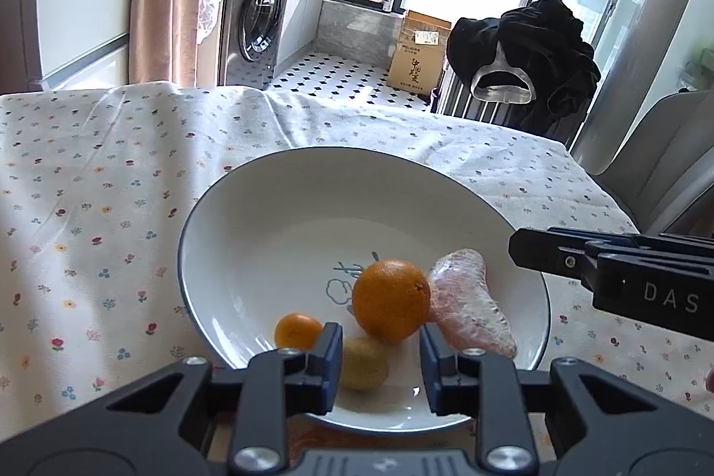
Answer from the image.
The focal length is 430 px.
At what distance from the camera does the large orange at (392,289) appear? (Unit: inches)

About 8.2in.

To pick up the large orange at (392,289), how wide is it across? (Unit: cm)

About 3.9cm.

